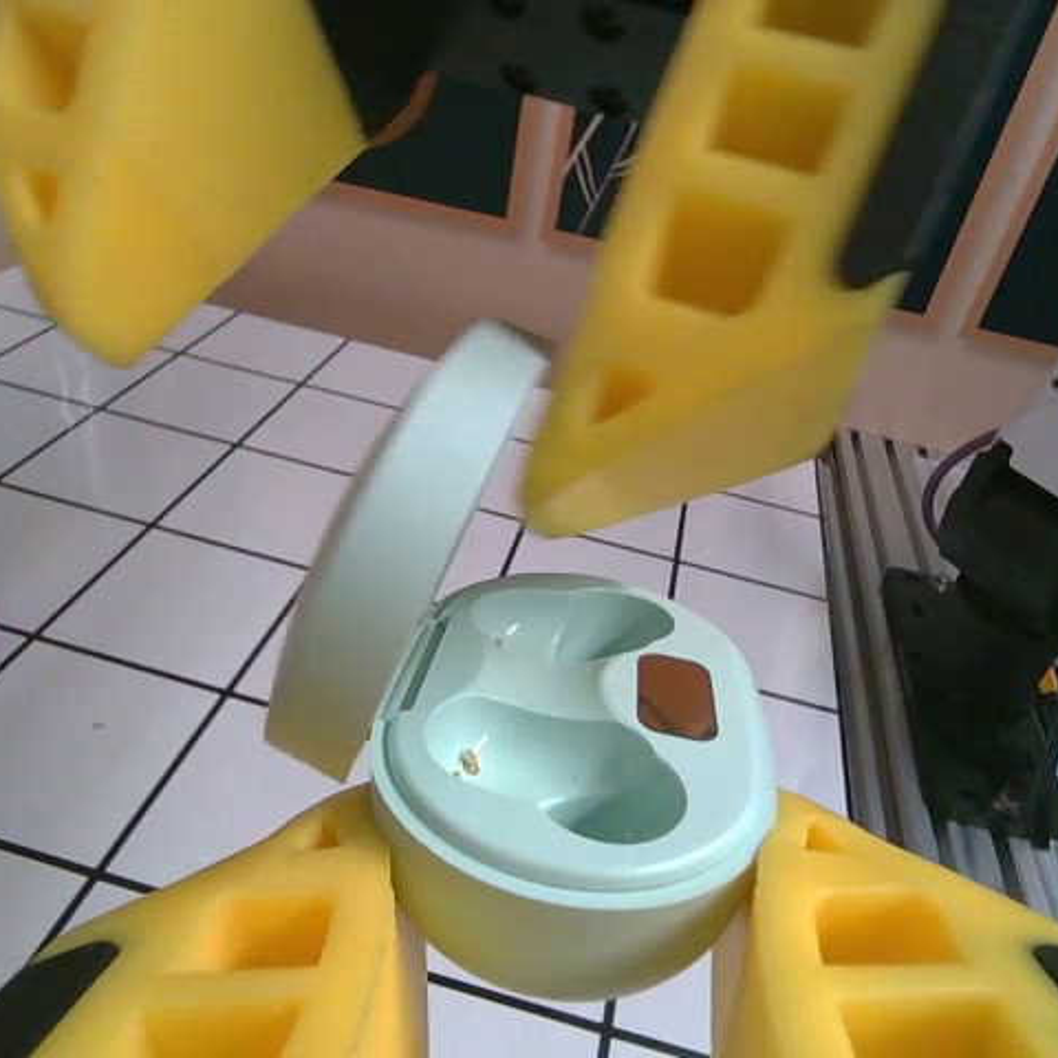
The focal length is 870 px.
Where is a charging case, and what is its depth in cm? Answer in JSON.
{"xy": [574, 783], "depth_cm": 8.4}
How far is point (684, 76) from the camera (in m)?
0.077
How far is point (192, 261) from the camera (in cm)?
11.1
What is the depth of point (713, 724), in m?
0.087
